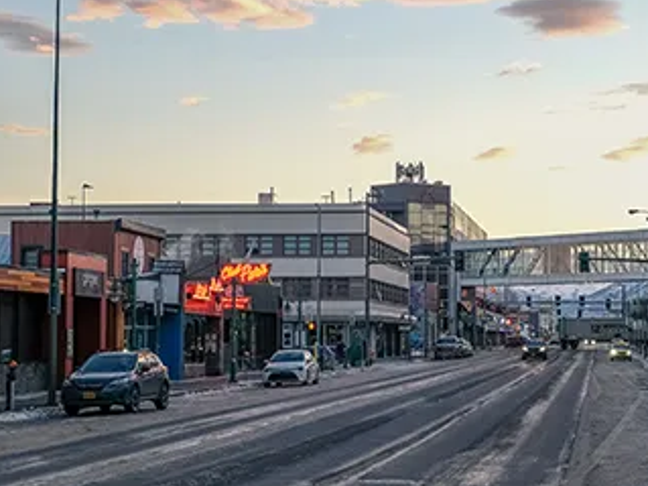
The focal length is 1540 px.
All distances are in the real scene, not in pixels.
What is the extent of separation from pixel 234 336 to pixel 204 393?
13932mm

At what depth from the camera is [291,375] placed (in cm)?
6200

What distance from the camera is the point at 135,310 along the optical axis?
60.2 metres

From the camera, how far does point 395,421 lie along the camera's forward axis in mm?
35740

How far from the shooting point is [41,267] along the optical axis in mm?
54463

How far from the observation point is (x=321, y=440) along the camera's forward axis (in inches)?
1161

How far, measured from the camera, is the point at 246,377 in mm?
71067

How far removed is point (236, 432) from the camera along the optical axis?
3188 centimetres

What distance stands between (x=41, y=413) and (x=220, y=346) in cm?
3524

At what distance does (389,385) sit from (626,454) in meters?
35.4

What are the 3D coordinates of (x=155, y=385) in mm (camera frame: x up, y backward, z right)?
(-3824, -42062, -4525)

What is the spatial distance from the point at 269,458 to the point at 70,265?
30.3m

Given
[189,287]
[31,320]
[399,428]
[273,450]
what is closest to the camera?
[273,450]

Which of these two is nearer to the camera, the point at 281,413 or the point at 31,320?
the point at 281,413

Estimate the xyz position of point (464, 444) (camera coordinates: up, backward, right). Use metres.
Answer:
(-3.78, -28.99, 2.64)

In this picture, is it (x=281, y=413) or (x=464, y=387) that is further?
(x=464, y=387)

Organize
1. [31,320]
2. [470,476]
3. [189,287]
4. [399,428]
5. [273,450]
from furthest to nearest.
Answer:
[189,287] → [31,320] → [399,428] → [273,450] → [470,476]

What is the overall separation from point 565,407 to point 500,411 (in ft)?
10.6

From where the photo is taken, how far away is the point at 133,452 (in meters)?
26.5

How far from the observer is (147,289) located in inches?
2418

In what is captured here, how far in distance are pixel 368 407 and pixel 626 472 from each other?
19.8 m

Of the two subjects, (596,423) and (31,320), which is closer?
(596,423)

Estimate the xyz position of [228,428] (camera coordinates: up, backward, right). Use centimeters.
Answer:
(-395, -3330, -203)
